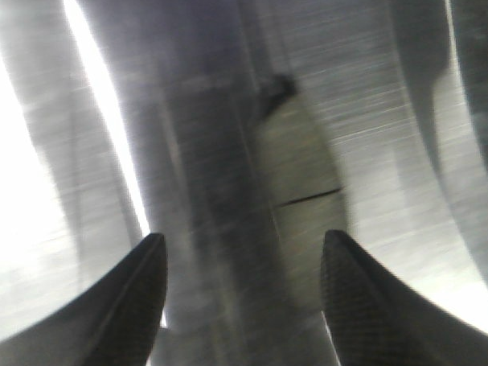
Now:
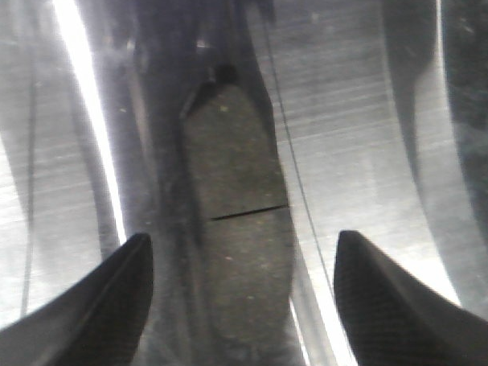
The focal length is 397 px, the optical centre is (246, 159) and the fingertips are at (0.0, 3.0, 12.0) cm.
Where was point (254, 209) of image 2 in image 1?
[316, 193]
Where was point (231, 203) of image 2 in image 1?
[298, 190]
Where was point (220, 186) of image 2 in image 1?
[289, 176]
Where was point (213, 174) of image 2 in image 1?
[283, 167]
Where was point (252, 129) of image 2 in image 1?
[311, 130]
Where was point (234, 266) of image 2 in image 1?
[302, 243]
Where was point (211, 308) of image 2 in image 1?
[286, 281]
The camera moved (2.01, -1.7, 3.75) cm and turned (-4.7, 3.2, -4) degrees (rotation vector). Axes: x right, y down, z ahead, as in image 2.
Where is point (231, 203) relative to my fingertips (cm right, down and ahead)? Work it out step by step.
Match in image 1: (298, 190)
Lens distortion: small
Corrected for the turn = (298, 190) rotated by (4.7, -3.2, 4) degrees = (274, 160)
Parallax in x = 274 - 231 = 43 px
Pixels from centre = 274 - 246 = 28 px
Depth = (focal length * move right - pixels from centre * move ahead) / parallax = (397 * 2.01 - 28 * 3.75) / 43 = (797.97 - 105) / 43 = 692.97 / 43 = 16.1 cm
Right of the camera = (x - centre x) * depth / focal length = (231 - 246) * 16.1 / 397 = -0.6 cm
Down from the camera = (y - centre y) * depth / focal length = (203 - 159) * 16.1 / 397 = 1.8 cm
From the fingertips = (right, down, depth) - fingertips = (-0.6, 1.8, 16.1) - (0.0, 3.0, 12.0) = (-0.6, -1.2, 4.1) cm
Would closing now pinch that exact spot? no
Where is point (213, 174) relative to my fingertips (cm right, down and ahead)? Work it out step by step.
Match in image 1: (283, 167)
Lens distortion: small
Corrected for the turn = (283, 167) rotated by (4.7, -3.2, 4) degrees = (261, 136)
Parallax in x = 261 - 213 = 48 px
Pixels from centre = 261 - 246 = 15 px
Depth = (focal length * move right - pixels from centre * move ahead) / parallax = (397 * 2.01 - 15 * 3.75) / 48 = (797.97 - 56.25) / 48 = 741.72 / 48 = 15.5 cm
Right of the camera = (x - centre x) * depth / focal length = (213 - 246) * 15.5 / 397 = -1.3 cm
Down from the camera = (y - centre y) * depth / focal length = (174 - 159) * 15.5 / 397 = 0.6 cm
From the fingertips = (right, down, depth) - fingertips = (-1.3, 0.6, 15.5) - (0.0, 3.0, 12.0) = (-1.3, -2.4, 3.5) cm
Would closing now pinch that exact spot? no
